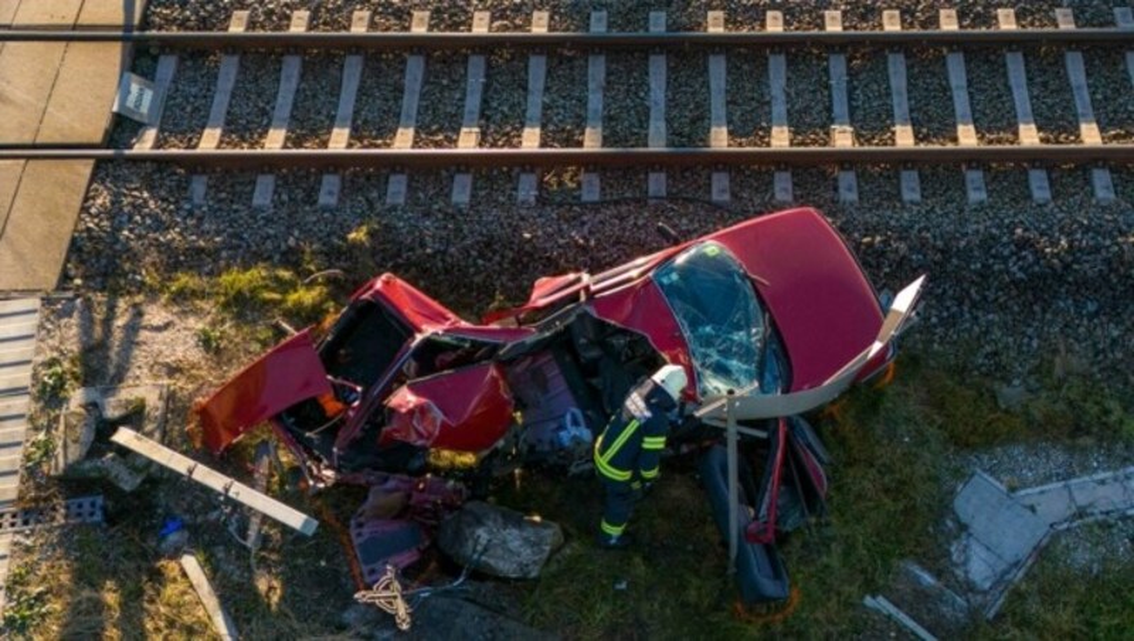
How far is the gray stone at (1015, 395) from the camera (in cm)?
946.9
